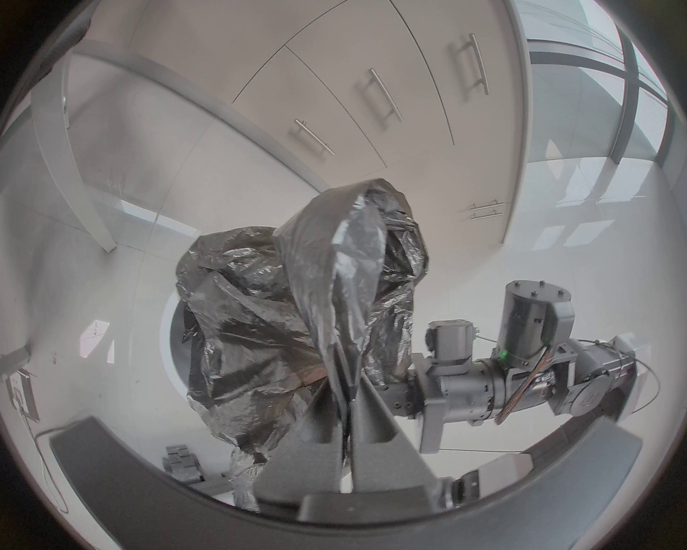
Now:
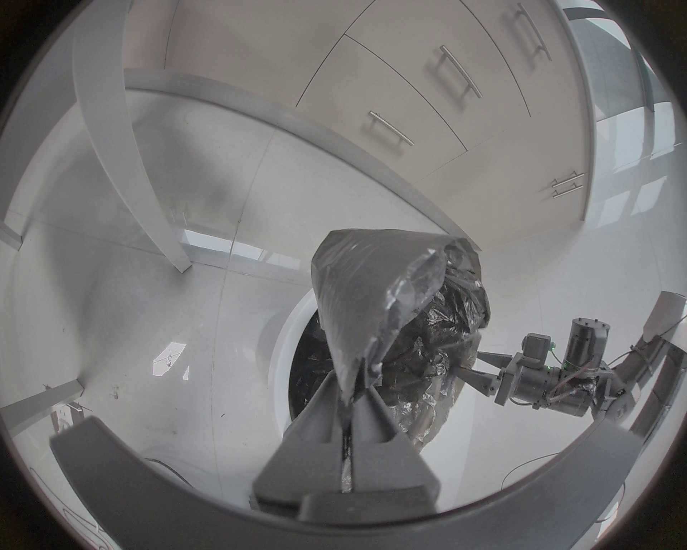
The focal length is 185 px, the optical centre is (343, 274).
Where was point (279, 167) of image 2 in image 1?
[207, 158]
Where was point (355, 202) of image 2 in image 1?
[275, 198]
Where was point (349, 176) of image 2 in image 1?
[276, 173]
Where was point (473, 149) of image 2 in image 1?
[392, 166]
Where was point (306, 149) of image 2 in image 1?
[239, 141]
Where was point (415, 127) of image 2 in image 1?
[338, 139]
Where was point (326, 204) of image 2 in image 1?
[245, 198]
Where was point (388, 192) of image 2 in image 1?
[313, 191]
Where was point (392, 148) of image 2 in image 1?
[316, 154]
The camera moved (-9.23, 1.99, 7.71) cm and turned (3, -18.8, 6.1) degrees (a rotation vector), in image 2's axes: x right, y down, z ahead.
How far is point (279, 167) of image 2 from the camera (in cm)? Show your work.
Match in image 1: (207, 158)
Lens distortion: too large to triangulate
Estimated depth ≈ 44.1 cm
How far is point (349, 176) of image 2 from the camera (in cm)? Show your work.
Match in image 1: (276, 173)
Lens distortion: too large to triangulate
Estimated depth ≈ 59.2 cm
